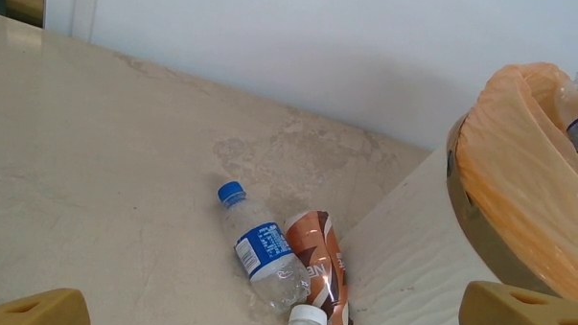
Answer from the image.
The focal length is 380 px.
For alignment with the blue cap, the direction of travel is left.
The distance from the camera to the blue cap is 45.0 centimeters.
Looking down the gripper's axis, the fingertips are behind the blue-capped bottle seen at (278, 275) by 22.9 centimeters.
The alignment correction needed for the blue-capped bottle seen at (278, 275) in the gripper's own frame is 0.9 centimeters to the right and 20.1 centimeters down.
